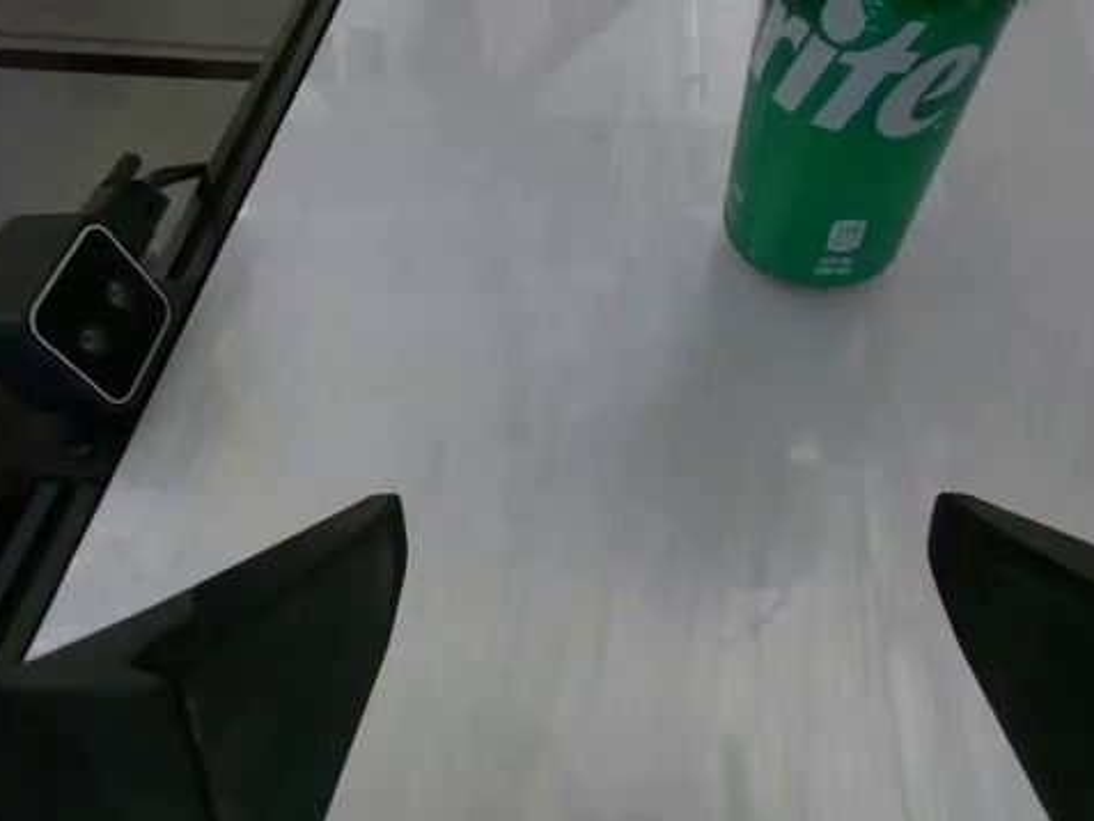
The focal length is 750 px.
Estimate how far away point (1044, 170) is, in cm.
30.5
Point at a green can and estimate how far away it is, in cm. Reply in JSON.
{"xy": [865, 65], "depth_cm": 18.9}
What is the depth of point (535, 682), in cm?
19.8
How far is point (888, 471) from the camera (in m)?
0.231
